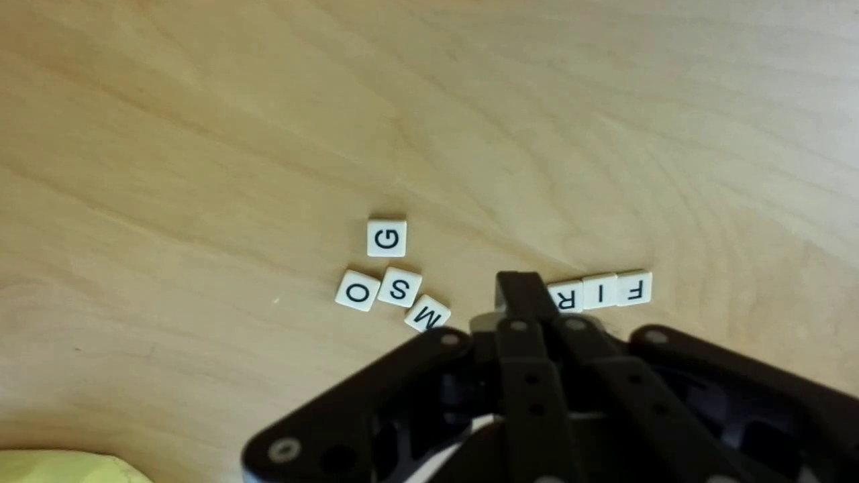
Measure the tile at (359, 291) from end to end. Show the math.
True size ≈ 1.9 cm
Endpoints: (340, 284), (374, 297)
Size in pixels = sqrt((374 - 340)^2 + (297 - 284)^2) = 36 px
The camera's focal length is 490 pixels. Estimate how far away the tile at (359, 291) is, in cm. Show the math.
Depth = focal length * true size / size in pixels = 490 * 1.9 / 36 = 25.9 cm
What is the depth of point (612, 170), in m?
0.238
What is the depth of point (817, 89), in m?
0.230
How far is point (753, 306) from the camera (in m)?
0.281
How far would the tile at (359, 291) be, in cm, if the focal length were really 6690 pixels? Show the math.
Depth = focal length * true size / size in pixels = 6690 * 1.9 / 36 = 353.1 cm
